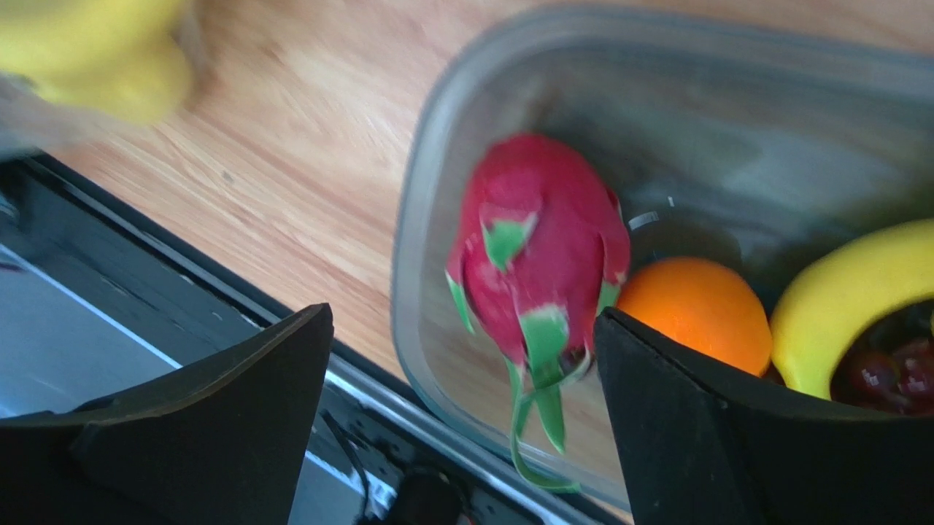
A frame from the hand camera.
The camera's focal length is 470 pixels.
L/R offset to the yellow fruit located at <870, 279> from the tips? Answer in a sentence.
I'd say 181 millimeters to the right.
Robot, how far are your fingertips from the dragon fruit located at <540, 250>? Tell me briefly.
approx 77 millimeters
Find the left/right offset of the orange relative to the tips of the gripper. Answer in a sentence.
My estimate is 109 millimeters to the right.
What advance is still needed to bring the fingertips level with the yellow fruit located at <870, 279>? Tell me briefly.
About 43 millimeters, forward only.
